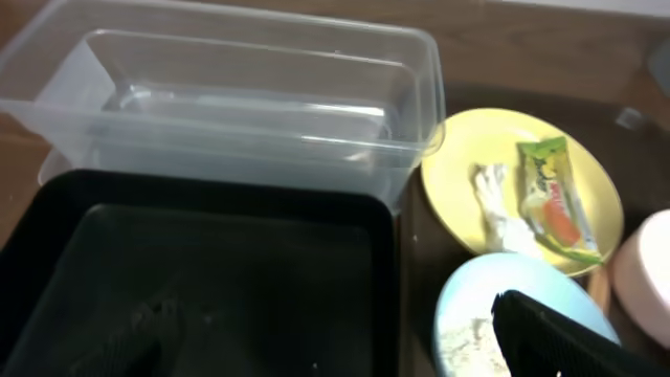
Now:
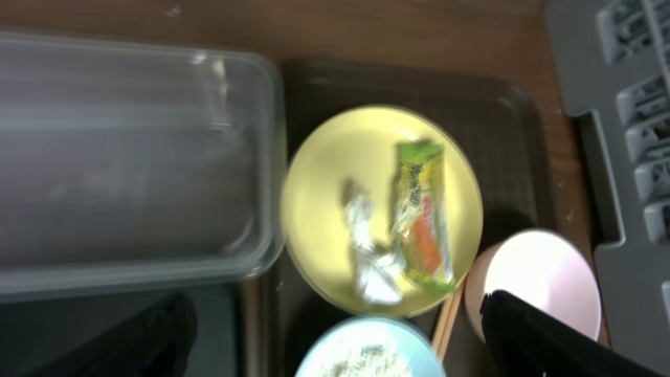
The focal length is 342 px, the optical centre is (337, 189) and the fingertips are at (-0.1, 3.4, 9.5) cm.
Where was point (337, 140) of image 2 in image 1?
[460, 134]
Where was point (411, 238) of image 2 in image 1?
[544, 215]
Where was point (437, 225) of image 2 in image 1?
[569, 206]
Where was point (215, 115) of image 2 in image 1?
[365, 105]
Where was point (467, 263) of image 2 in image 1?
[610, 244]
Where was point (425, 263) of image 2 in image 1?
[563, 237]
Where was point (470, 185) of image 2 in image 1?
[600, 178]
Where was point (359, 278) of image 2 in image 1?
[495, 235]
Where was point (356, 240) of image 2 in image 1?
[487, 208]
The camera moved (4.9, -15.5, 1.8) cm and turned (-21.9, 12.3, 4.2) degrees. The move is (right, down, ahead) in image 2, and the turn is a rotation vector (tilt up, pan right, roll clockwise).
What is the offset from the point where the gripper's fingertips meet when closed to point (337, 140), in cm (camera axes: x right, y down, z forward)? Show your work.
Same point in image 1: (460, 134)
Lens distortion: small
Corrected for the turn = (460, 134) rotated by (21.9, -12.3, -4.2) degrees = (383, -17)
Parallax in y = -17 - 140 = -157 px
Pixels from centre = -17 - 189 = -206 px
Depth = (focal length * move down - pixels from centre * move ahead) / parallax = (342 * (-15.5) - (-206) * 1.8) / (-157) = (-5301 - (-370.8)) / (-157) = -4930.2 / (-157) = 31.4 cm
Right of the camera = (x - centre x) * depth / focal length = (337 - 337) * 31.4 / 342 = 0.0 cm
Down from the camera = (y - centre y) * depth / focal length = (140 - 189) * 31.4 / 342 = -4.5 cm
From the fingertips = (right, down, depth) - fingertips = (0.0, -4.5, 31.4) - (-0.1, 3.4, 9.5) = (0.1, -7.9, 21.9) cm
Between the fingers? no
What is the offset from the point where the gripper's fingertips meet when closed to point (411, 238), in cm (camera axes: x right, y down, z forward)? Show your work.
Same point in image 1: (544, 215)
Lens distortion: small
Corrected for the turn = (544, 215) rotated by (21.9, -12.3, -4.2) degrees = (458, 72)
Parallax in y = 72 - 238 = -166 px
Pixels from centre = 72 - 189 = -117 px
Depth = (focal length * move down - pixels from centre * move ahead) / parallax = (342 * (-15.5) - (-117) * 1.8) / (-166) = (-5301 - (-210.6)) / (-166) = -5090.4 / (-166) = 30.7 cm
Right of the camera = (x - centre x) * depth / focal length = (411 - 337) * 30.7 / 342 = 6.6 cm
Down from the camera = (y - centre y) * depth / focal length = (238 - 189) * 30.7 / 342 = 4.4 cm
From the fingertips = (right, down, depth) - fingertips = (6.6, 4.4, 30.7) - (-0.1, 3.4, 9.5) = (6.7, 1.0, 21.2) cm
Between the fingers? no
